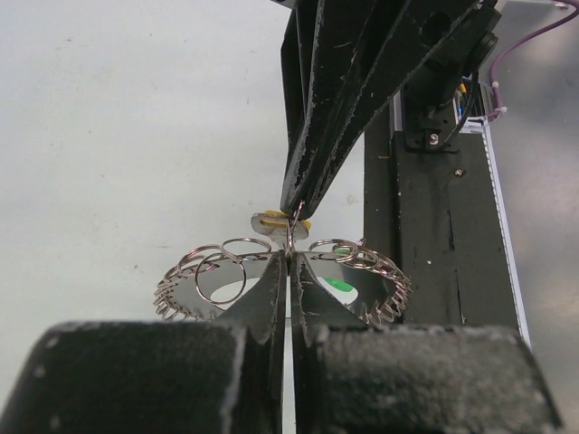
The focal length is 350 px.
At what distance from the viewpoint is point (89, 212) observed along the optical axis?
41.4 cm

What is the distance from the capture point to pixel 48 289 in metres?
0.372

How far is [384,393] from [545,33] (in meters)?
0.744

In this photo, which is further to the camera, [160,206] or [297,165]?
[160,206]

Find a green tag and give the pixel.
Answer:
(339, 285)

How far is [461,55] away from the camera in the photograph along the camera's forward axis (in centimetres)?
38.1

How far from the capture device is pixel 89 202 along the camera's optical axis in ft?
1.377

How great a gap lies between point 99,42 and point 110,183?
27.0 cm

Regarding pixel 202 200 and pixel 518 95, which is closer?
pixel 202 200

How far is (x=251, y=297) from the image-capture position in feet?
0.316

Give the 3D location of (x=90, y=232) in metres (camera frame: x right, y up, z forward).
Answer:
(-0.231, -0.015, 0.402)

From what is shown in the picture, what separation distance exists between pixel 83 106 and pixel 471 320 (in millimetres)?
557

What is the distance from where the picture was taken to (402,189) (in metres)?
0.432

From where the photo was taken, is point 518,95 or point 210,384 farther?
point 518,95

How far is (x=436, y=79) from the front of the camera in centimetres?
43.9

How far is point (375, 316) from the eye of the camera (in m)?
0.211

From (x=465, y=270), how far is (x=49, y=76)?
0.619m

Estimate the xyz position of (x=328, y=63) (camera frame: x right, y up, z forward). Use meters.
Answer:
(0.011, 0.047, 0.107)
